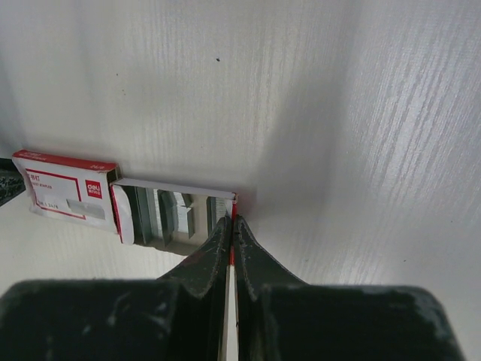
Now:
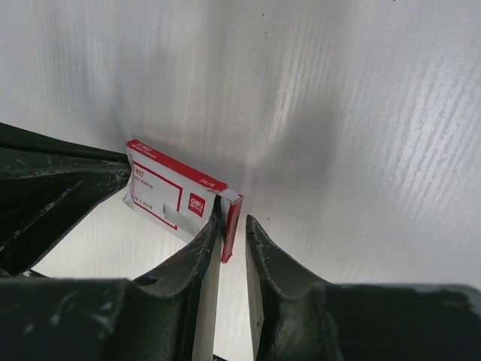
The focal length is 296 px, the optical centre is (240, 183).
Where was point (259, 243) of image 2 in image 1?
on the gripper
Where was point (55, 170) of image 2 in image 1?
moved
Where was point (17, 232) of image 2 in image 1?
out of view
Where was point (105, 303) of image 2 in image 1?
on the gripper
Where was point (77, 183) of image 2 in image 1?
moved
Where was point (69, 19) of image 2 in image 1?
out of view
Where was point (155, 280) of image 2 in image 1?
on the gripper
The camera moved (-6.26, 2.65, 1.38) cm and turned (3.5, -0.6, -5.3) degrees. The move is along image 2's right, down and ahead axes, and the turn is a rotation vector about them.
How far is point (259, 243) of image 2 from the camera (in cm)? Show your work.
In image 1: it moves with the camera, so can't triangulate
Depth ~ 10.6 cm
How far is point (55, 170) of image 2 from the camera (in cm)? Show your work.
In image 1: it moved, so can't triangulate
Depth ~ 12.7 cm
